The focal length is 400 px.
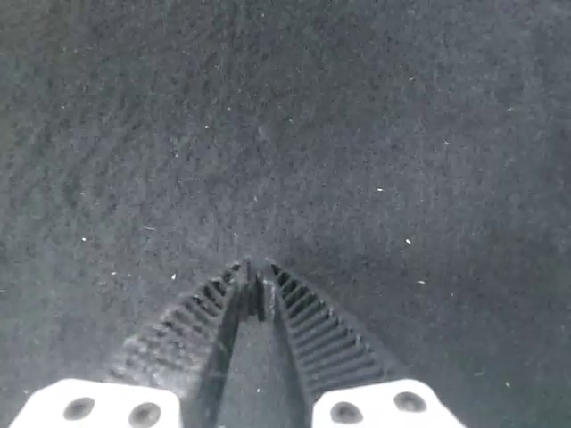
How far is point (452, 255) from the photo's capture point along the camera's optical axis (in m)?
0.134

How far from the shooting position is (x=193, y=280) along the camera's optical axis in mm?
132

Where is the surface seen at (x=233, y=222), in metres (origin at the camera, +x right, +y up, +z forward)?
(-0.016, -0.005, 0.138)

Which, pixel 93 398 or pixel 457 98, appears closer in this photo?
pixel 93 398

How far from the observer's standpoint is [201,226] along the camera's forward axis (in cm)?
13.8

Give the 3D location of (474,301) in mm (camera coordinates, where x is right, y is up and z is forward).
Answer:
(62, -30, 131)

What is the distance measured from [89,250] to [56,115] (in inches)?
2.08

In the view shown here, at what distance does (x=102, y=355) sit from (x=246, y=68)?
0.107 metres

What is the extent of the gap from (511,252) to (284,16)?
0.365 ft

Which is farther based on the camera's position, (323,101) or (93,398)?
(323,101)

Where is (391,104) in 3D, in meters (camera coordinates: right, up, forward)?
(0.040, 0.037, 0.145)

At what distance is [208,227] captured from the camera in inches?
5.42

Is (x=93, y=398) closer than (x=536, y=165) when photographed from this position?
Yes

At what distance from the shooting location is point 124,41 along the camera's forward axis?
14.9cm

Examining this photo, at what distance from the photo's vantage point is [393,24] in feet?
0.472

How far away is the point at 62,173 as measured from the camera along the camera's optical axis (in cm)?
14.6

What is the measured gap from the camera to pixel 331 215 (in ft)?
0.450

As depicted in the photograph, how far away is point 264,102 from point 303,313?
7.7cm

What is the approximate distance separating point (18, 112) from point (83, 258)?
6.2 centimetres

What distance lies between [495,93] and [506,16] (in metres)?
0.028

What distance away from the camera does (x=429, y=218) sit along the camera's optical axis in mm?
137
